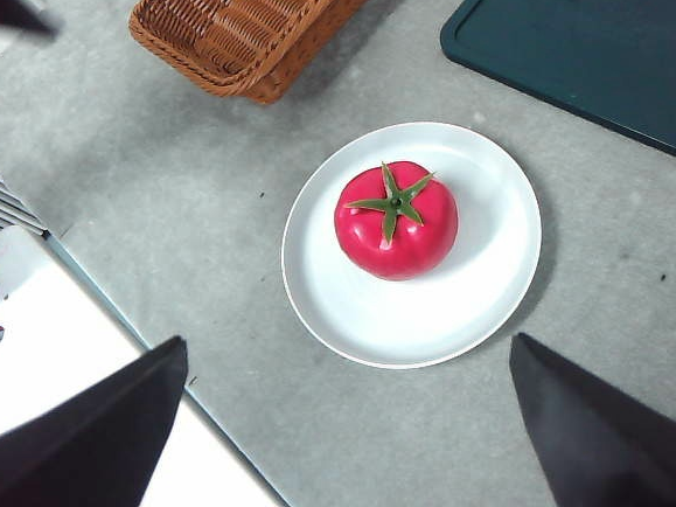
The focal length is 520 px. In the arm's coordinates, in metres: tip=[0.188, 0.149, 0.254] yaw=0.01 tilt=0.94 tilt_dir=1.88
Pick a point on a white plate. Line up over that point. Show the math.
White plate: at (422, 320)
Going straight down, the gripper lands at: (492, 455)
Offset right in the picture ≈ -0.035 m
Offset up in the picture ≈ 0.083 m
Picture right, in the arm's axes = (cos(yaw), sin(yaw)) = (cos(0.01), sin(0.01)) = (1.000, 0.010)
Picture up, in the arm's axes = (-sin(yaw), cos(yaw)) = (-0.010, 1.000)
Move = offset right * picture right + offset up * picture up = -0.035 * (1.000, 0.010) + 0.083 * (-0.010, 1.000) = (-0.036, 0.083) m
New position = tip + move = (0.188, 0.149) + (-0.036, 0.083) = (0.152, 0.232) m
Distance to move = sqrt((-0.036)^2 + 0.083^2) = 0.090 m
Lined up to begin with (within 0.02 m)? 0.090 >= 0.02, so no
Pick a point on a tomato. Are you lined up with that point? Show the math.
Tomato: at (395, 214)
Going straight down, the gripper lands at: (492, 455)
Offset right in the picture ≈ -0.033 m
Offset up in the picture ≈ 0.130 m
Picture right, in the arm's axes = (cos(yaw), sin(yaw)) = (cos(0.01), sin(0.01)) = (1.000, 0.010)
Picture up, in the arm's axes = (-sin(yaw), cos(yaw)) = (-0.010, 1.000)
Move = offset right * picture right + offset up * picture up = -0.033 * (1.000, 0.010) + 0.130 * (-0.010, 1.000) = (-0.034, 0.130) m
New position = tip + move = (0.188, 0.149) + (-0.034, 0.130) = (0.154, 0.279) m
Distance to move = sqrt((-0.034)^2 + 0.130^2) = 0.134 m
Lined up (within 0.02 m)? 0.134 >= 0.02, so no
